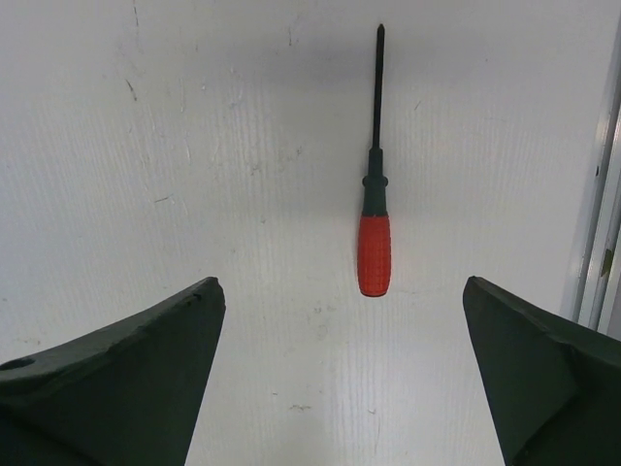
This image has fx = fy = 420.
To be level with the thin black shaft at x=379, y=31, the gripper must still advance 16.4 centimeters.
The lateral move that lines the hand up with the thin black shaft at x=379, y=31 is 2.0 centimeters to the right.
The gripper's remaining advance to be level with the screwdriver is 9.4 centimeters.
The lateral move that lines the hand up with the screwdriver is 1.8 centimeters to the right.
